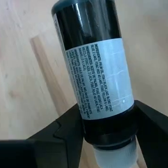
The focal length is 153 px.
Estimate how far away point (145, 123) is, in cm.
8.3
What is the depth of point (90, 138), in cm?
8.4
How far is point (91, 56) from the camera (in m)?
0.07
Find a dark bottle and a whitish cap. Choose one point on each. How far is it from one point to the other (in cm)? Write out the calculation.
Dark bottle: pixel (94, 60), depth ≈ 7.4 cm
Whitish cap: pixel (109, 157), depth ≈ 8.6 cm
Offset in the image plane ≈ 5.4 cm
Depth offset = 8.6 - 7.4 = 1.2 cm
Distance = √(offset in the image plane² + depth offset²) = √(5.4² + 1.2²) = 5.5 cm
